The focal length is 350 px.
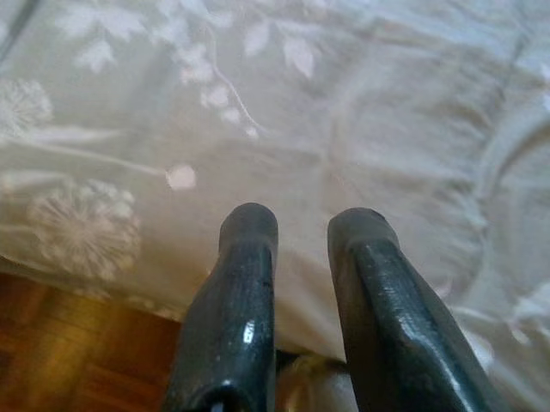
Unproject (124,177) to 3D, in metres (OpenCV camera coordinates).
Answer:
(-0.117, -0.023, 0.268)

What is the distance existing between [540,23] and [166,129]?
0.38m

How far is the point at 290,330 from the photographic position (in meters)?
0.27

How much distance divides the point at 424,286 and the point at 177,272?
9.04 inches

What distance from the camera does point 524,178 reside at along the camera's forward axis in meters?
0.30

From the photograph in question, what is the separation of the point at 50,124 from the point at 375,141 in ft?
0.86

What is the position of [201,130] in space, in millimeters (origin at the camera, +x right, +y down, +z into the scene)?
(-60, -61, 280)

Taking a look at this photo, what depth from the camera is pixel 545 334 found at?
10.41 inches

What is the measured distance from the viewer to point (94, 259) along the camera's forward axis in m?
0.27

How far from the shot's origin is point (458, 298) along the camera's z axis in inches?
10.55

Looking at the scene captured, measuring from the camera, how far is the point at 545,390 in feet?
0.86

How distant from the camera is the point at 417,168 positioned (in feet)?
0.94

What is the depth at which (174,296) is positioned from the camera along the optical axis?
0.27m

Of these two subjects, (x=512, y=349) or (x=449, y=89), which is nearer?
(x=512, y=349)

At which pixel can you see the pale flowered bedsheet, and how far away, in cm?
[284, 95], 29.4 cm

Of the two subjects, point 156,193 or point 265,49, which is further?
point 265,49

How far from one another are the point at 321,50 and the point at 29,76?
0.798 ft

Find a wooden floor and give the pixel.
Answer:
(60, 351)

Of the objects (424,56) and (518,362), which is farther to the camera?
(424,56)
